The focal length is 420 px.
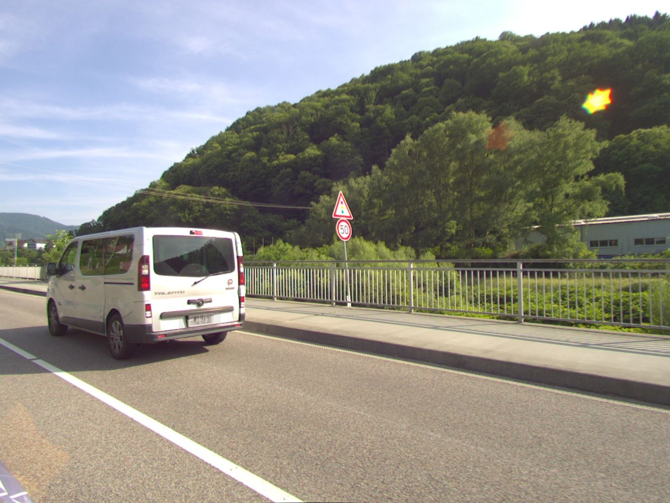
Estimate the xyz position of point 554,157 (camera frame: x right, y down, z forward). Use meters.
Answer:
(32.55, -13.61, 63.71)

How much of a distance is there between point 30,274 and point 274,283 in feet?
109

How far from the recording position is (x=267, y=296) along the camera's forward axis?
19.2ft

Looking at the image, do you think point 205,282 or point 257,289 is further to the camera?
point 257,289

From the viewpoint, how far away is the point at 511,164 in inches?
2632

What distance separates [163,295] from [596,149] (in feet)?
233

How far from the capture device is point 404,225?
243 feet

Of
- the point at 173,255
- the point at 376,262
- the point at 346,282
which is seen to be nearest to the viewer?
the point at 173,255

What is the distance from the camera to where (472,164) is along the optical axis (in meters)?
68.2

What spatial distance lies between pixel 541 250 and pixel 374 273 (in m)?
62.2

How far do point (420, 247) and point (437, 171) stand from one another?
14.9 meters

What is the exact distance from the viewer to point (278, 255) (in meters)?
6.07

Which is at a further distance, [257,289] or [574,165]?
[574,165]

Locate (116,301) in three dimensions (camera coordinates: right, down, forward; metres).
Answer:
(-3.21, 0.72, 5.99)

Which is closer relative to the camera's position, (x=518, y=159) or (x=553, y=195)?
(x=553, y=195)

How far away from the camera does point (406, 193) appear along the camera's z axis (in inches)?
2932

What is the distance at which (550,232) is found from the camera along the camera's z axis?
61.4 metres

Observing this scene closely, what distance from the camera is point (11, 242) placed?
1371 inches

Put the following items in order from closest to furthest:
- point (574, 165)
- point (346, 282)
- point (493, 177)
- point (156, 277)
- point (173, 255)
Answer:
point (173, 255)
point (156, 277)
point (346, 282)
point (574, 165)
point (493, 177)

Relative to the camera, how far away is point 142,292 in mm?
5445

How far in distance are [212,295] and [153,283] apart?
847mm

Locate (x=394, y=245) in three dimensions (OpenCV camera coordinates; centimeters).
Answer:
(1123, -100, 8028)

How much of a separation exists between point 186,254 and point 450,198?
230 feet
